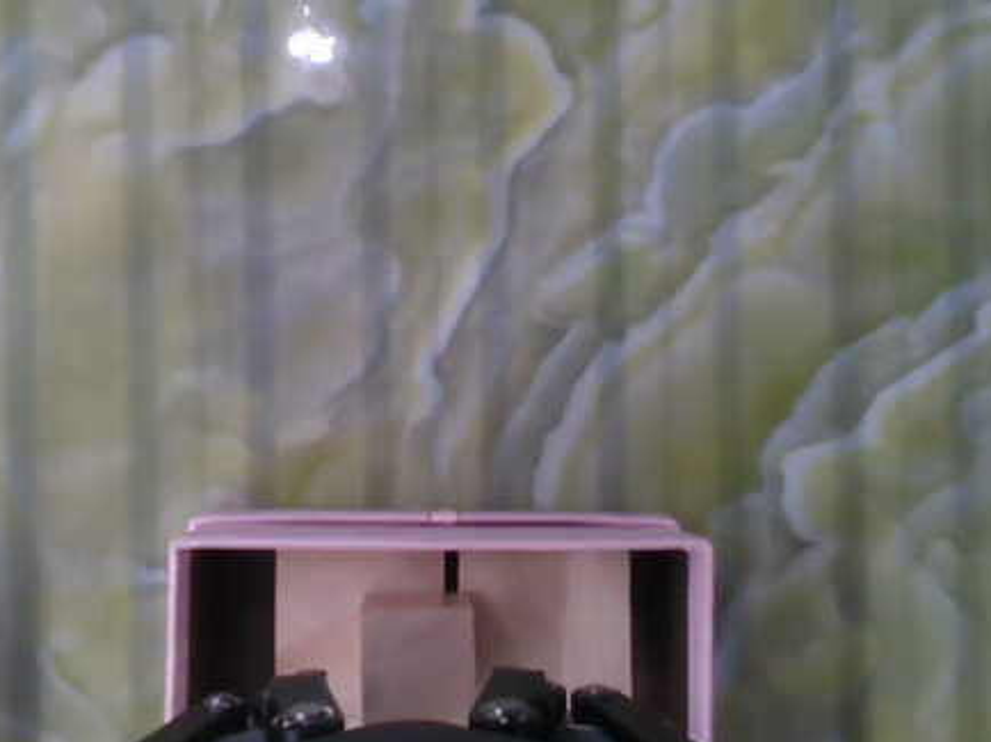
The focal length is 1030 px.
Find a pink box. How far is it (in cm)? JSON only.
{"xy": [432, 542], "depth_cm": 27.8}
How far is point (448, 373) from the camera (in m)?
0.349
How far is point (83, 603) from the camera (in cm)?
34.6
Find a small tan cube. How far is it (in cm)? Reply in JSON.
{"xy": [421, 654], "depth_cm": 26.6}
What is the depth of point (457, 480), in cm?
34.9
